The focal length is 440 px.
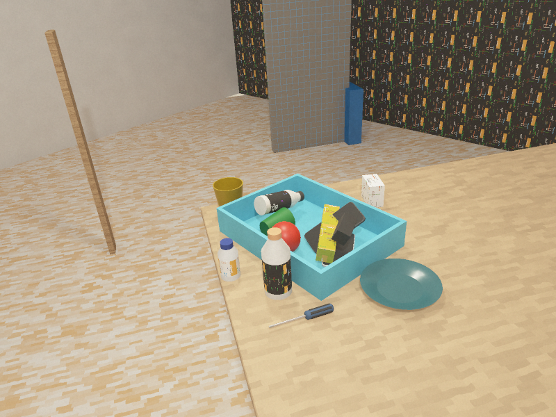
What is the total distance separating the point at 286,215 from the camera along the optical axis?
118.1 cm

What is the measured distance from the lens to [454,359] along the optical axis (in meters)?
0.816

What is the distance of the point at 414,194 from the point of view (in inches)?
53.92

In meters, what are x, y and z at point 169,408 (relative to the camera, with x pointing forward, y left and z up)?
(1.738, 0.427, -0.784)

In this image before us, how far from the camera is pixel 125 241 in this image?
280.2 cm

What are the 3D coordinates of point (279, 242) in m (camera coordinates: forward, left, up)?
(0.930, -0.002, -0.071)

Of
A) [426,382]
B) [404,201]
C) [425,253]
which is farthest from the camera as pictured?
[404,201]

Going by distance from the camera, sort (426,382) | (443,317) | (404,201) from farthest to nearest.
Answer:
(404,201) > (443,317) > (426,382)

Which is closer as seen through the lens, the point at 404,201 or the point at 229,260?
the point at 229,260

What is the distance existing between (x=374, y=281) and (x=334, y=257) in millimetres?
123

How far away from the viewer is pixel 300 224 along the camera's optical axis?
4.084 feet

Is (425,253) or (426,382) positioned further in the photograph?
(425,253)

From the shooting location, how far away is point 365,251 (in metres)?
1.020

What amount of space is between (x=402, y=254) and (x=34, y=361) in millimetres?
1751

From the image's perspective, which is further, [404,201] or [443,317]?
[404,201]

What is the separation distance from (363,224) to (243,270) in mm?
358

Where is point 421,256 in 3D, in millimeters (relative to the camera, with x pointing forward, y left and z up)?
(1094, -354, -118)

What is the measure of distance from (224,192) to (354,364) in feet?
2.028

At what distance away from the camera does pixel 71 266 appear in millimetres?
2599

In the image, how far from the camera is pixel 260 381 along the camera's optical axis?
2.613ft

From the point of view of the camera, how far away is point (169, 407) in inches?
68.55

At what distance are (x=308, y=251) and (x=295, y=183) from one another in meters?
0.297

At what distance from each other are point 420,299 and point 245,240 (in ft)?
1.474
